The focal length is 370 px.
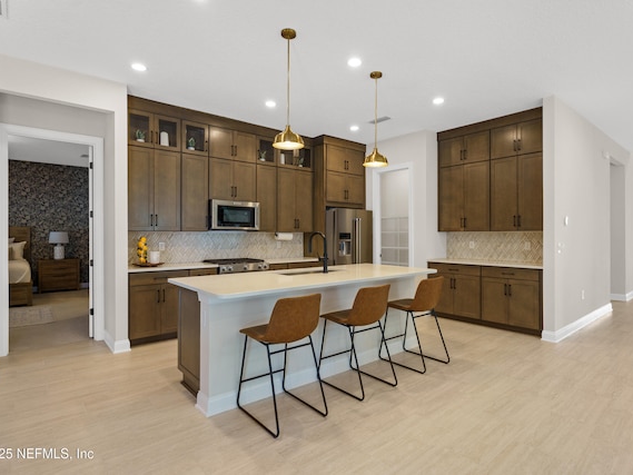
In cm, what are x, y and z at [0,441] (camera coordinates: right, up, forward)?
(-197, -127, 237)

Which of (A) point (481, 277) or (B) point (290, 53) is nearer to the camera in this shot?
(B) point (290, 53)

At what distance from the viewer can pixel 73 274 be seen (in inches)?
327

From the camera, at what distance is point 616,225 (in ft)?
22.6

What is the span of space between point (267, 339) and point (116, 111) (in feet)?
10.4

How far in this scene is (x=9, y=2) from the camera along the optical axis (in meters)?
2.70

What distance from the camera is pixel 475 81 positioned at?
12.8 ft

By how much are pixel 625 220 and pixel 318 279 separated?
6.92 metres

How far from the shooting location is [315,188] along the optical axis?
6.23 metres

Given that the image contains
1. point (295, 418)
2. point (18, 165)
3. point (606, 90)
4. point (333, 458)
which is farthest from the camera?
point (18, 165)

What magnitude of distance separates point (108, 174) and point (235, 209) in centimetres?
159

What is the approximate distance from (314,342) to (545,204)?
3307 mm

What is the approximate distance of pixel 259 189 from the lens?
559cm

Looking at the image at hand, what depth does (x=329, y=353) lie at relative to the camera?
341 cm

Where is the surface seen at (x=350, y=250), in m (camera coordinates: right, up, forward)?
(0.58, -0.23, 6.20)

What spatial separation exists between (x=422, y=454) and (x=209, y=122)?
4.54 m

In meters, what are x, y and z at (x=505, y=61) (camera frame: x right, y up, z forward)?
(1.79, 1.66, 3.45)

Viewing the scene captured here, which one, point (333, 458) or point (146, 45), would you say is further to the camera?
point (146, 45)

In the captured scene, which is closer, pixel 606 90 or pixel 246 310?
pixel 246 310

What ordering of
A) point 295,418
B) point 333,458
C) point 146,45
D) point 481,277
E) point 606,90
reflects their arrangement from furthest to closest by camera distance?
point 481,277 > point 606,90 > point 146,45 > point 295,418 > point 333,458

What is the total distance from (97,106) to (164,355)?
2.72 meters

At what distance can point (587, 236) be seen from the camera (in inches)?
203

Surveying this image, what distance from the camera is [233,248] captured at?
566 centimetres
